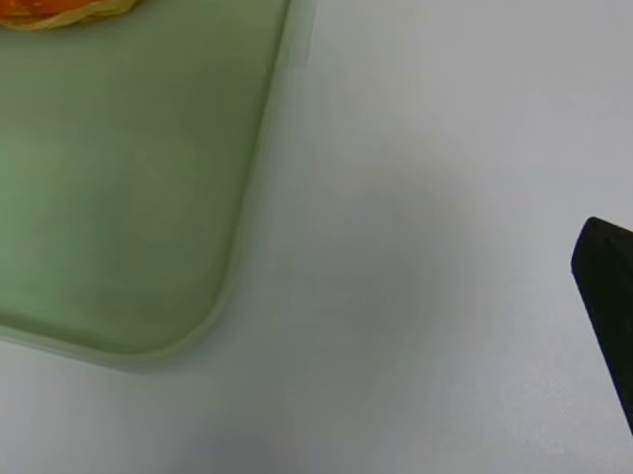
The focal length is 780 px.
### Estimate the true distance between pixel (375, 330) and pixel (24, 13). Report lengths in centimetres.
13.9 cm.

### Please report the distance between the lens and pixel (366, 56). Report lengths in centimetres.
26.4 cm.

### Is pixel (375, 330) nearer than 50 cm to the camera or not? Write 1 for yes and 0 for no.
1

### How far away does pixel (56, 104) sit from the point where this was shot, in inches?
10.6 in.

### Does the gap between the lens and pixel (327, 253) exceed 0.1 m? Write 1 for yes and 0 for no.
1

